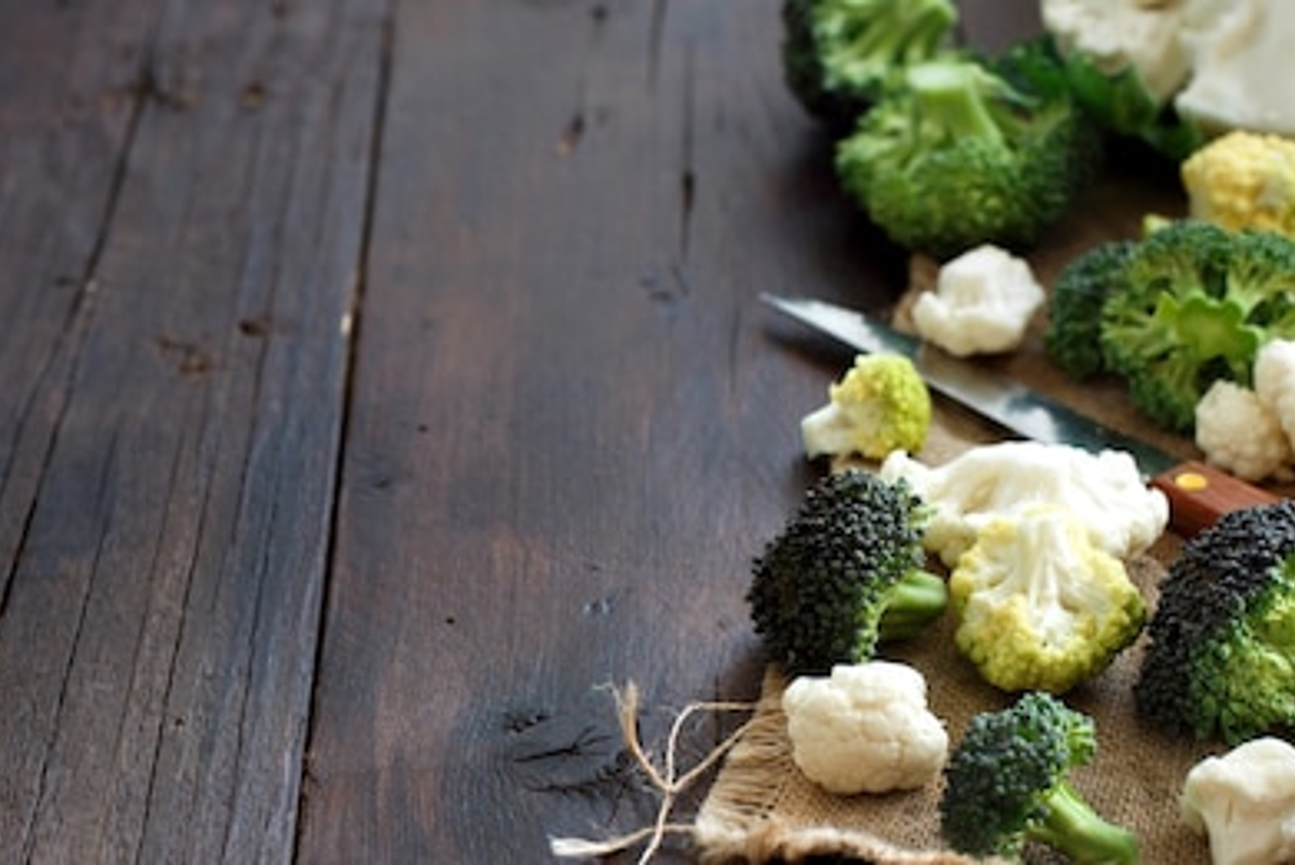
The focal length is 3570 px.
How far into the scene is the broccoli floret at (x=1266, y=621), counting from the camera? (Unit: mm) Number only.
828
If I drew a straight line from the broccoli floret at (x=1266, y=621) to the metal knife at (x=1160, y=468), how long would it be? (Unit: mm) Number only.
104
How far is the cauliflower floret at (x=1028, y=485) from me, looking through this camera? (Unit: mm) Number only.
893
